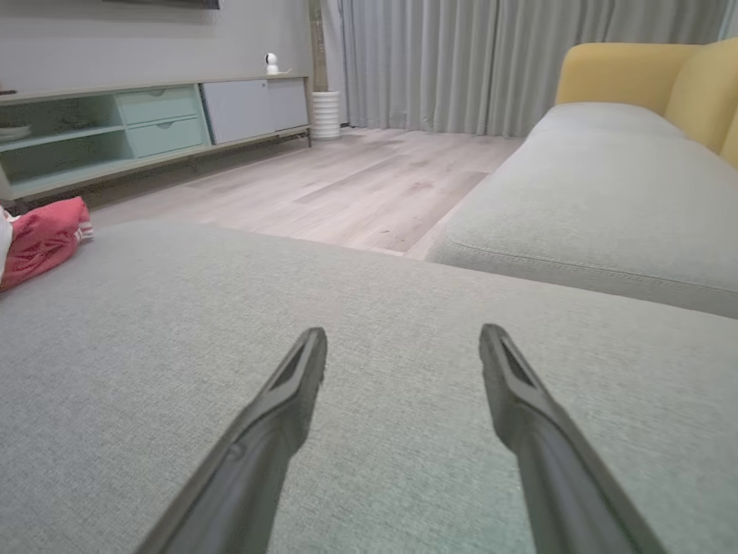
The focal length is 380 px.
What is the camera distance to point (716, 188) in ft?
2.043

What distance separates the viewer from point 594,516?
0.164 feet

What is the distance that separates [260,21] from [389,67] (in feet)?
4.063

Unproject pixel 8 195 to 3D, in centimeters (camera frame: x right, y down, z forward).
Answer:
(-140.0, -31.4, 154.5)

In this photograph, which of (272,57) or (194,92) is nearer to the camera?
(194,92)

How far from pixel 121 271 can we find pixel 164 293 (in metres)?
0.086

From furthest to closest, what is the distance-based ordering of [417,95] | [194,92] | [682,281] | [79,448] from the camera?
[417,95] > [194,92] > [682,281] > [79,448]

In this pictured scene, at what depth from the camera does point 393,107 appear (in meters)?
3.745

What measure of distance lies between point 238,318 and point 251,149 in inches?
118.63

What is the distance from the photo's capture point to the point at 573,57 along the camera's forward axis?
2241 mm

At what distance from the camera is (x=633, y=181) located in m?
0.635

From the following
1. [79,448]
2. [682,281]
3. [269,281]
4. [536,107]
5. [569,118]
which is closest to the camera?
[79,448]

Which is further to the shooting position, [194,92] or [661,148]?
[194,92]

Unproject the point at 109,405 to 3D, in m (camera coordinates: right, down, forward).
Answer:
(-0.147, 0.073, 0.218)

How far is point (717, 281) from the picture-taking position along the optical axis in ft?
1.279

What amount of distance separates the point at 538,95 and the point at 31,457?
12.069 ft

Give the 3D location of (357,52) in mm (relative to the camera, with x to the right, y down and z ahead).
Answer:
(-105, -2082, 3693)

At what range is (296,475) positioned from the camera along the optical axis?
0.552 feet

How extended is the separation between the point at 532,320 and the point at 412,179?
1.945 metres

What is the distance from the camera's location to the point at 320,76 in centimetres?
323.6

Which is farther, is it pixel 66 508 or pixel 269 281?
pixel 269 281

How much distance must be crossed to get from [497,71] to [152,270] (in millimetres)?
3532

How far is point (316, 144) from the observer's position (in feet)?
10.364
